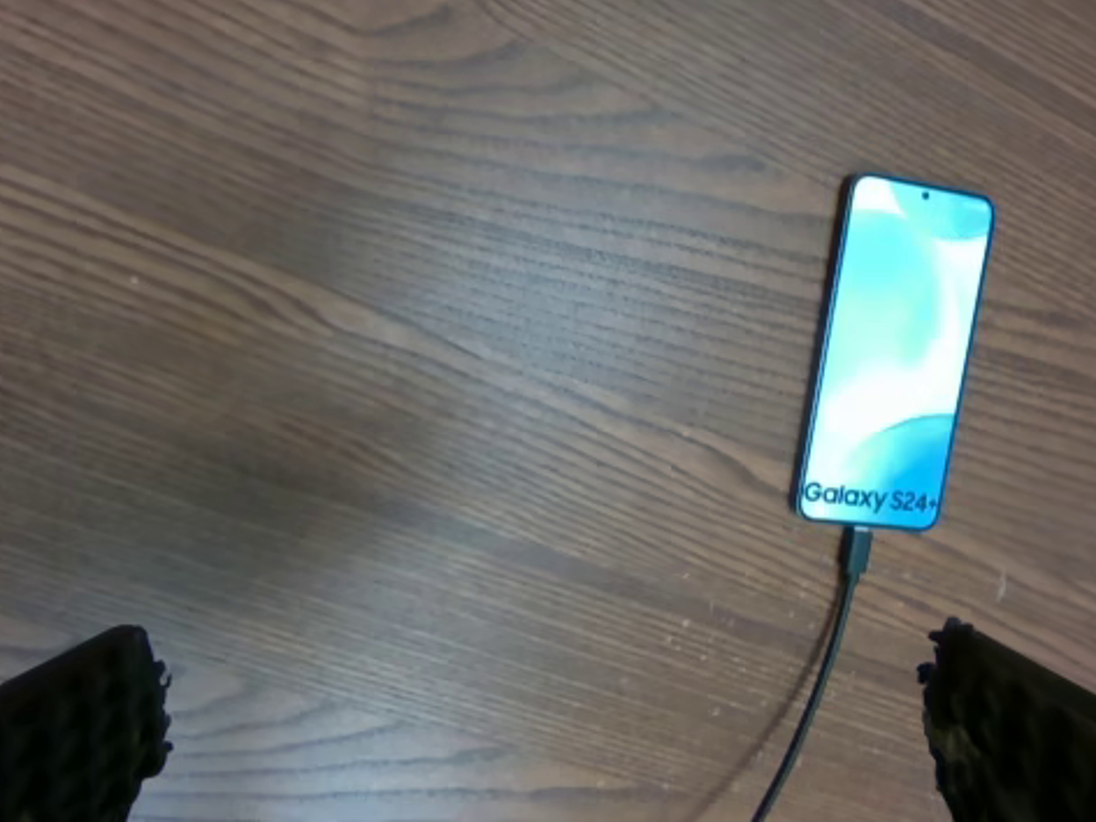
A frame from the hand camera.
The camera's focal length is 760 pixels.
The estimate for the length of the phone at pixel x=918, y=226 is 15.6 centimeters.
